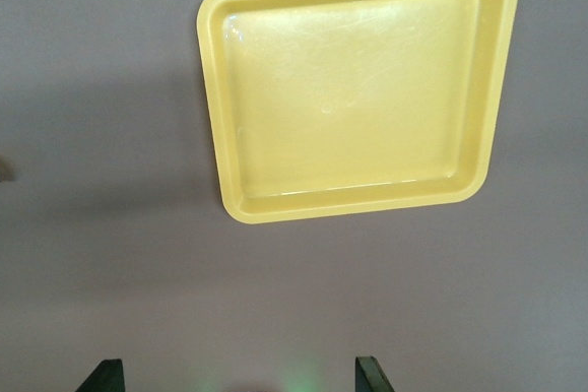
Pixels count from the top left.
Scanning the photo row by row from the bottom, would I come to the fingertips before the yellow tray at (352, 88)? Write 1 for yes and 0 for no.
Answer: 1
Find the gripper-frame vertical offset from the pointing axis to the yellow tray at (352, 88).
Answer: 179 mm up
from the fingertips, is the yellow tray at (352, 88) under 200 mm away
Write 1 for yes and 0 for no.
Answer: 0
